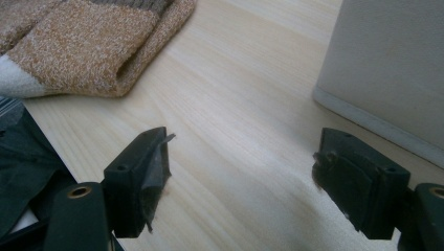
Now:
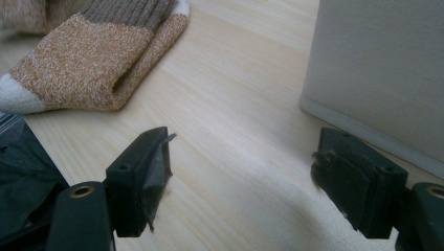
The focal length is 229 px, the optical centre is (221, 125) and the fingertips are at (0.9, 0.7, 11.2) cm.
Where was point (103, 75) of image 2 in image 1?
[106, 59]
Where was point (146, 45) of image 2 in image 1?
[151, 29]
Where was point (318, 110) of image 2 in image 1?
[333, 103]
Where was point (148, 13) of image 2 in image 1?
out of view
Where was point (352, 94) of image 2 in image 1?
[374, 86]
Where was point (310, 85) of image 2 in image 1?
[326, 76]
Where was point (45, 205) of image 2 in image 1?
[45, 193]
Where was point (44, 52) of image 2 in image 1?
[44, 33]
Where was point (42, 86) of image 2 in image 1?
[42, 69]
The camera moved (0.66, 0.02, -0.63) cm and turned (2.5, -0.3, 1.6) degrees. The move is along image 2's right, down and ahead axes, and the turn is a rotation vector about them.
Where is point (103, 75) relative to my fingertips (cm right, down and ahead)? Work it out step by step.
Same point in image 1: (106, 59)
Lens distortion: small
Without the rotation = (106, 59) rotated by (-2.5, 0.3, -1.6) degrees = (107, 73)
Shift in x = 107 − 103 = 4 px, too small to triangulate
Depth ≈ 16.7 cm
Right of the camera = (x − centre x) × depth ÷ focal length = (103 − 221) × 16.7 ÷ 229 = -8.6 cm
Down from the camera = (y − centre y) × depth ÷ focal length = (75 − 125) × 16.7 ÷ 229 = -3.6 cm
From the fingertips = (right, down, depth) − fingertips = (-8.6, -3.6, 16.7) − (0.9, 0.7, 11.2) = (-9.5, -4.3, 5.5) cm
Between the fingers? no
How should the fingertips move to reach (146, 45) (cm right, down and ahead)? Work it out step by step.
Same point in image 1: (151, 29)
Lens distortion: small
Without the rotation = (151, 29) rotated by (-2.5, 0.3, -1.6) degrees = (151, 43)
Shift in x = 151 − 146 = 5 px, too small to triangulate
Depth ≈ 19.6 cm
Right of the camera = (x − centre x) × depth ÷ focal length = (146 − 221) × 19.6 ÷ 229 = -6.4 cm
Down from the camera = (y − centre y) × depth ÷ focal length = (45 − 125) × 19.6 ÷ 229 = -6.8 cm
From the fingertips = (right, down, depth) − fingertips = (-6.4, -6.8, 19.6) − (0.9, 0.7, 11.2) = (-7.3, -7.5, 8.4) cm
Between the fingers? no
